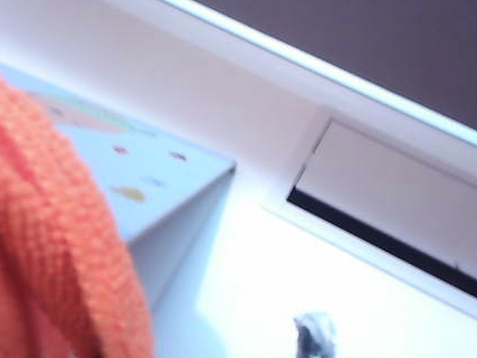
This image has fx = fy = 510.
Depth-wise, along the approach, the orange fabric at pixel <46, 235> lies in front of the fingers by 0.7 centimetres.
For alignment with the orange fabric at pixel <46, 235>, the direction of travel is left.
